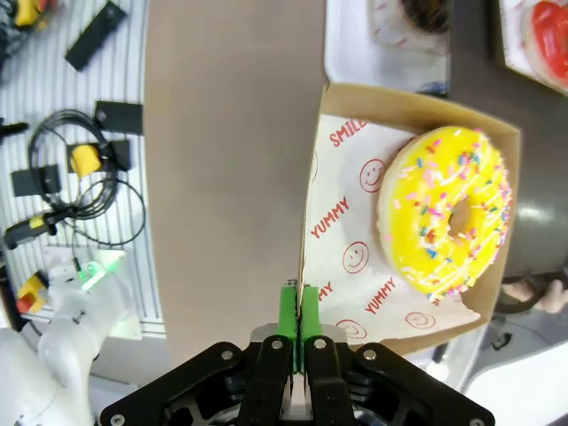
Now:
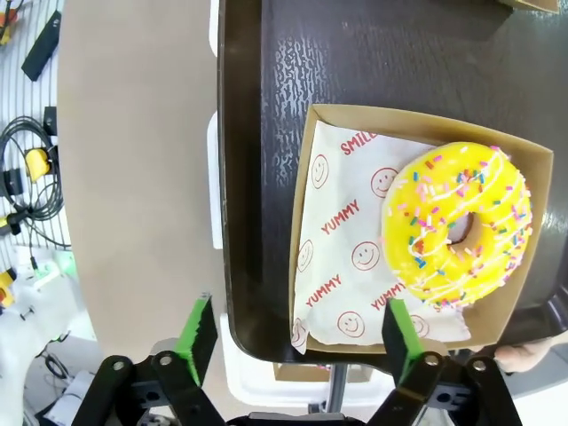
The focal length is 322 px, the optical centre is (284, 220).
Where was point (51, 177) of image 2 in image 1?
[101, 174]
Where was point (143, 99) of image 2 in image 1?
[249, 106]
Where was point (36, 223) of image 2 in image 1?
[77, 222]
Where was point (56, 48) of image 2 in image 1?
[110, 38]
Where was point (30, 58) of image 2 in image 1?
[76, 46]
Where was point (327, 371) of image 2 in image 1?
hidden
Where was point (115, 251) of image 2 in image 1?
[205, 248]
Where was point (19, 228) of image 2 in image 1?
[56, 228]
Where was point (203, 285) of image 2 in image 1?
[292, 274]
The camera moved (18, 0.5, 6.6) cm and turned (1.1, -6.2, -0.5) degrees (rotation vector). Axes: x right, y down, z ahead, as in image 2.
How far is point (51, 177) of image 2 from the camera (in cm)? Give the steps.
Same point in image 1: (101, 174)
Lens distortion: too large to triangulate
Depth ≈ 54.1 cm
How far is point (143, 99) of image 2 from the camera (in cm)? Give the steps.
Same point in image 1: (249, 106)
Lens distortion: too large to triangulate
Depth ≈ 36.6 cm
